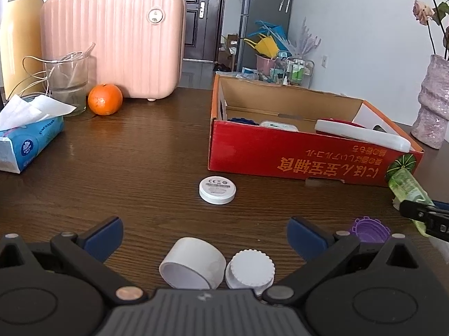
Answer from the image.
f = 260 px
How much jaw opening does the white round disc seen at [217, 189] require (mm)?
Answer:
approx. 41 mm
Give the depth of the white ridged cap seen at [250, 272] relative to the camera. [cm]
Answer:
approx. 18 cm
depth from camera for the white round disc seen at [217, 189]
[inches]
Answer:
approx. 11 in
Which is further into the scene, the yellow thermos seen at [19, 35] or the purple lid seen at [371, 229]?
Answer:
the yellow thermos
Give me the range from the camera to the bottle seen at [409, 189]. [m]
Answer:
approx. 0.22 m
